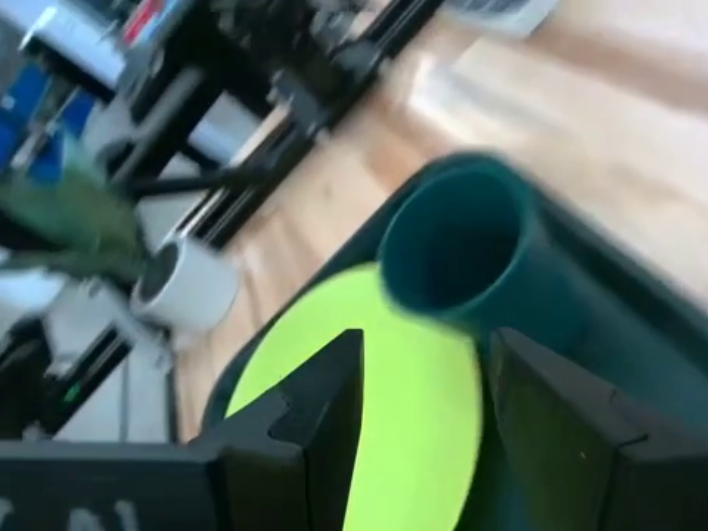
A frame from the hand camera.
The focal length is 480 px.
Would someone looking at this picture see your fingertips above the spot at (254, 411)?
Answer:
yes
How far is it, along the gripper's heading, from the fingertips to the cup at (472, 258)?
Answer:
172 millimeters
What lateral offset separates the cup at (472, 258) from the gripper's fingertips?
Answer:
right by 43 millimeters
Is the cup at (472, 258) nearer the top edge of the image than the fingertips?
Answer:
yes
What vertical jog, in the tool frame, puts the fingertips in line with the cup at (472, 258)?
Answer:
down by 38 millimeters
